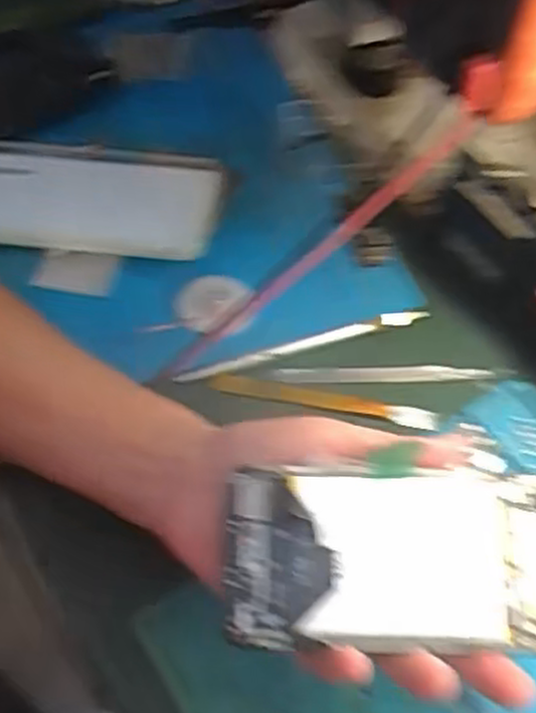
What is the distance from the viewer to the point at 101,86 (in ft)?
1.984

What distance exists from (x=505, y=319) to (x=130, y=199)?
0.784ft

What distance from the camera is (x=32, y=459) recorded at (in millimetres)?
375

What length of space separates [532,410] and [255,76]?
1.030 feet

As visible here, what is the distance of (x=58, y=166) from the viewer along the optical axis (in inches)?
20.61

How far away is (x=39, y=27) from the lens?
0.630 meters

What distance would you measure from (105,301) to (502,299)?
0.228 metres

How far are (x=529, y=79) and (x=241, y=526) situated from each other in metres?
0.227

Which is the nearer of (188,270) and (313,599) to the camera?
(313,599)

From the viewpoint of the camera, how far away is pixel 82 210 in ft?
1.659

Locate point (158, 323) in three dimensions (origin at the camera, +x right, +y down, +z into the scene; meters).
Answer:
(-0.064, -0.019, 0.470)

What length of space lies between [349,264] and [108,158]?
17.1 centimetres

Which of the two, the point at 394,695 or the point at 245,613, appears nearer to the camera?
the point at 245,613

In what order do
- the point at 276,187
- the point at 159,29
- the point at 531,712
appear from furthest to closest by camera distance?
the point at 159,29 → the point at 276,187 → the point at 531,712

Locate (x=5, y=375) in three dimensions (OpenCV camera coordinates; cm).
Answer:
(-12.3, 0.9, 37.6)

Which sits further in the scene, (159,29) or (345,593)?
(159,29)

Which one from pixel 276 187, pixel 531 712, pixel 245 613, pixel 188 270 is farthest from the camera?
pixel 276 187

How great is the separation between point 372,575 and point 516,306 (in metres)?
0.197

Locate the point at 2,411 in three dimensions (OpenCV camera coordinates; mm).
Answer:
(-123, 25, 370)

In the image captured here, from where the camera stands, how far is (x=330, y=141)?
0.553 meters

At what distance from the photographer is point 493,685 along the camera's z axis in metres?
0.298

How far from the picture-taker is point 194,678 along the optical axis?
0.353 metres

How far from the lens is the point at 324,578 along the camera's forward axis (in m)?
0.313
